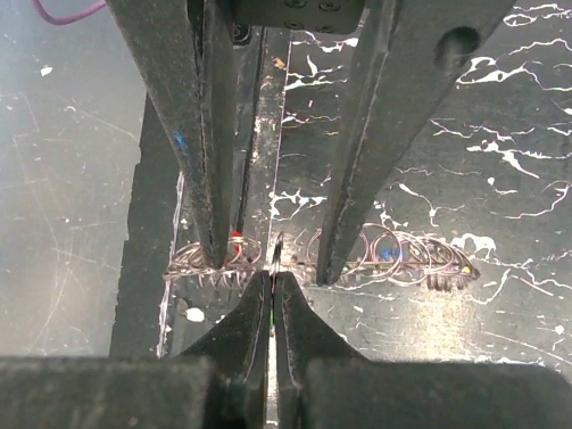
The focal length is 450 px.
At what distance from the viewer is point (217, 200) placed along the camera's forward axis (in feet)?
0.391

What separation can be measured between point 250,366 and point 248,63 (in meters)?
0.433

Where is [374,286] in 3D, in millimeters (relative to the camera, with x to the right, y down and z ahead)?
(80, 65, 404)

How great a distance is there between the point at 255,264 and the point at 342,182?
1.080 ft

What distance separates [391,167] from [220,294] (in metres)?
0.350

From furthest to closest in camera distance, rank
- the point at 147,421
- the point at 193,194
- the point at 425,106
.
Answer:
the point at 193,194
the point at 425,106
the point at 147,421

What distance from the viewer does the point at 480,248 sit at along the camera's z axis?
391 mm

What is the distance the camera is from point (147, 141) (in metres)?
0.468

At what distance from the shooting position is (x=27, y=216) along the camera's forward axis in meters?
0.484

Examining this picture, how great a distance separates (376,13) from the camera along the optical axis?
87 mm

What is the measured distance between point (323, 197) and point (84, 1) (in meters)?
0.363

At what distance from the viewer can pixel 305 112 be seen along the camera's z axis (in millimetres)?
440

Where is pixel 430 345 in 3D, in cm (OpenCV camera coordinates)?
(12.6, 11.4, 38.7)

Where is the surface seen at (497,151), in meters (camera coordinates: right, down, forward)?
(0.189, -0.056, 0.401)

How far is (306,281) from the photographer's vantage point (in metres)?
0.416

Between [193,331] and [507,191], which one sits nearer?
[507,191]

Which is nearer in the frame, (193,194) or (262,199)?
(193,194)

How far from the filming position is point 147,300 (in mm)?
443

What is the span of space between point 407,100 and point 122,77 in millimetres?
460

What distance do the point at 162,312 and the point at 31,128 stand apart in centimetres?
26.4

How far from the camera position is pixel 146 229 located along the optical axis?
0.454 metres

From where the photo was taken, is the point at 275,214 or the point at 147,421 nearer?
the point at 147,421

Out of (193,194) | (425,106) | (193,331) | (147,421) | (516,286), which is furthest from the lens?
(193,331)
